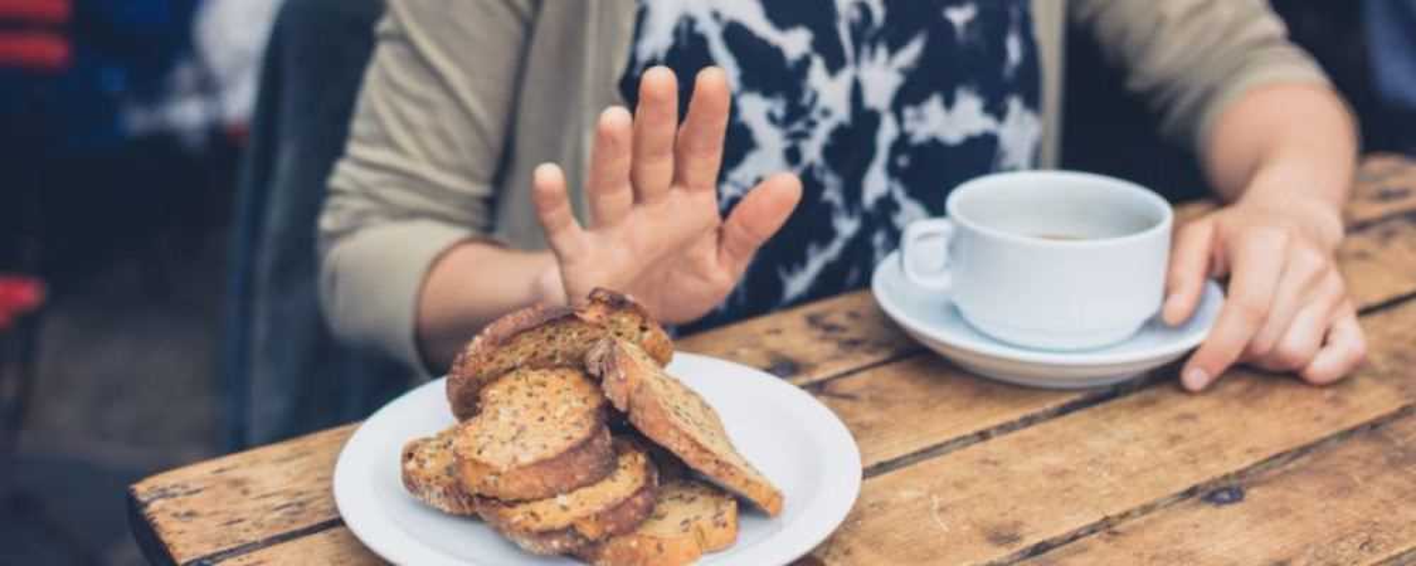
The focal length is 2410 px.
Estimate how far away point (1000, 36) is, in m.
1.441
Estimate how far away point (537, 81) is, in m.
1.393
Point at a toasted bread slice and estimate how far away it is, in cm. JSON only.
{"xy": [550, 343], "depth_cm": 106.7}
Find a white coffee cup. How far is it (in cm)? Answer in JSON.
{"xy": [1045, 256], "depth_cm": 110.8}
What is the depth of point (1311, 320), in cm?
117.1
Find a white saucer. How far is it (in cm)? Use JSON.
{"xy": [1027, 361], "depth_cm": 113.0}
